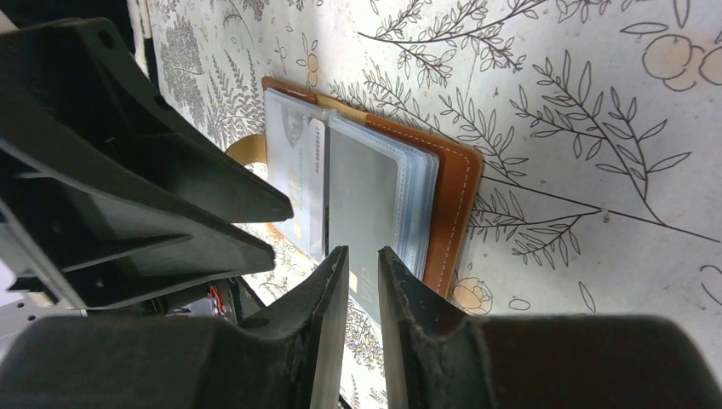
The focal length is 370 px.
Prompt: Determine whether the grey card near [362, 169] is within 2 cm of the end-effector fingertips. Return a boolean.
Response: false

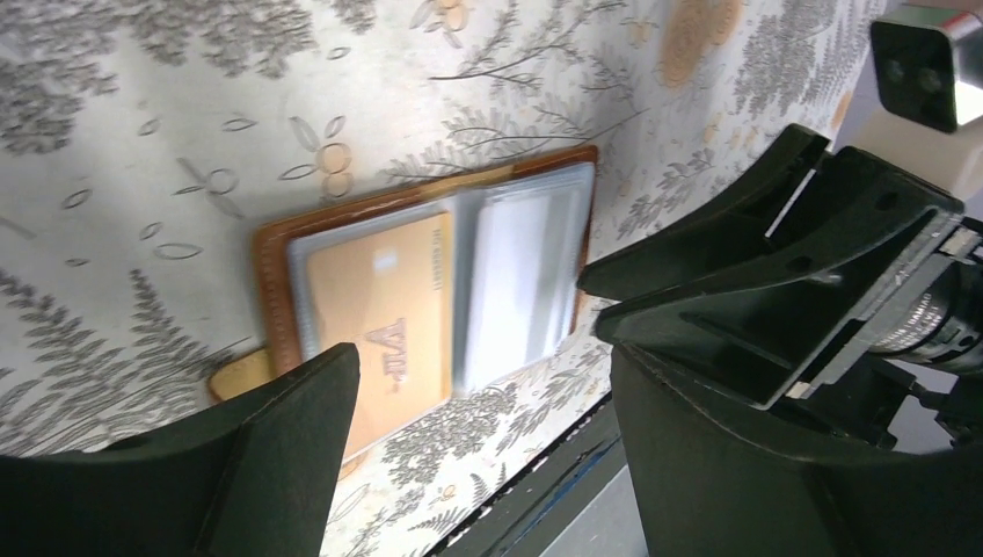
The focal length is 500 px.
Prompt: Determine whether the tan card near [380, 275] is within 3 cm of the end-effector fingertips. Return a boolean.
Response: false

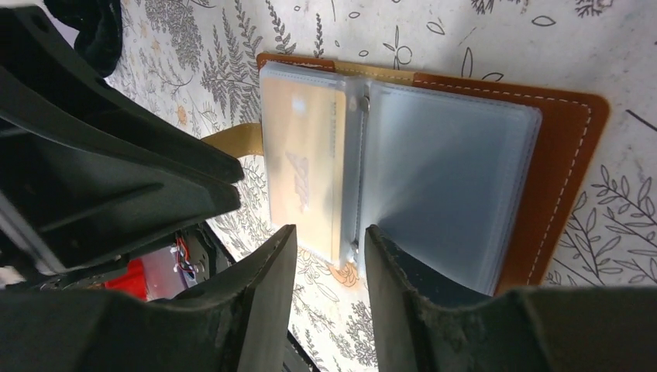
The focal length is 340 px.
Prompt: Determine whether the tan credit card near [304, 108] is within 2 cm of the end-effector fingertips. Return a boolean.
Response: false

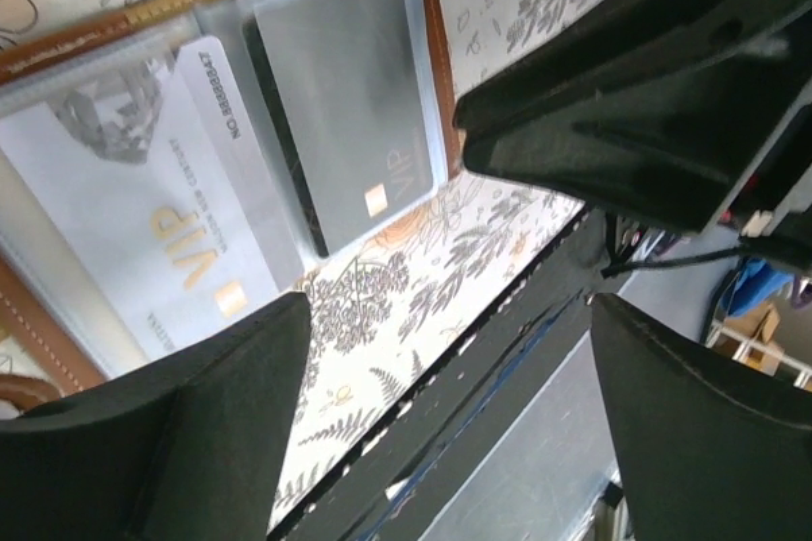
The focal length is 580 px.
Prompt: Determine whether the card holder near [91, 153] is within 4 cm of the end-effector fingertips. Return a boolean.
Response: false

